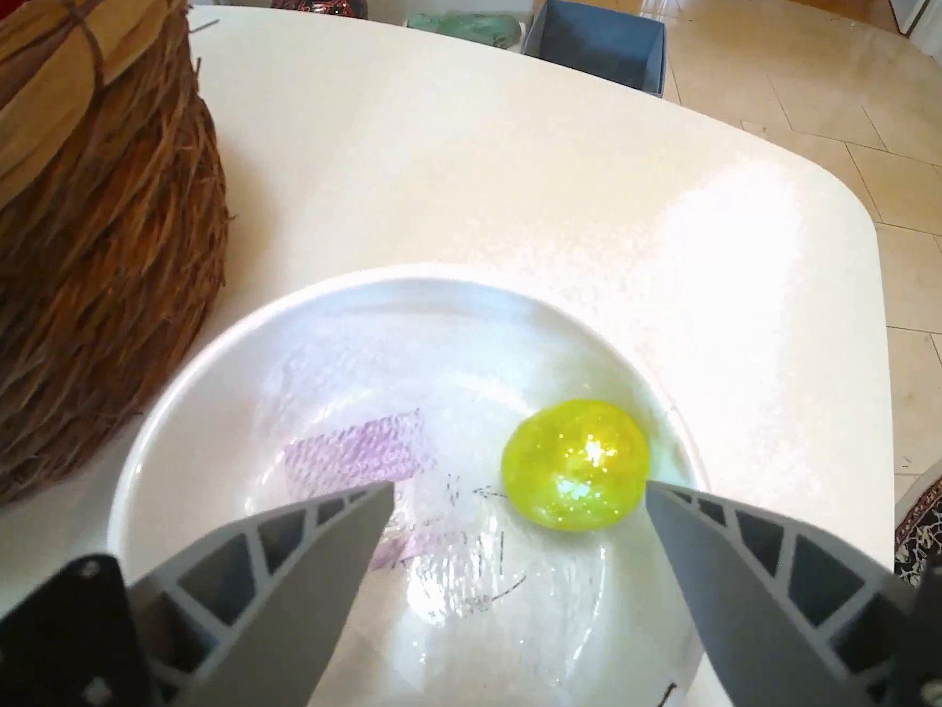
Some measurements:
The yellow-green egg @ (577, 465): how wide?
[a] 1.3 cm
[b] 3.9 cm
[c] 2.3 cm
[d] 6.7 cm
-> b
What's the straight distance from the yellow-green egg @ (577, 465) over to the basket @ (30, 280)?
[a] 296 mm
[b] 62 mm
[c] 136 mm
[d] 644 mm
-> c
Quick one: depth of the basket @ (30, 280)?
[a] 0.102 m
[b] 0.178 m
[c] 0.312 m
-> a
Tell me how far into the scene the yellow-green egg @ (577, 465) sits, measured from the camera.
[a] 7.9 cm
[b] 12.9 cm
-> b
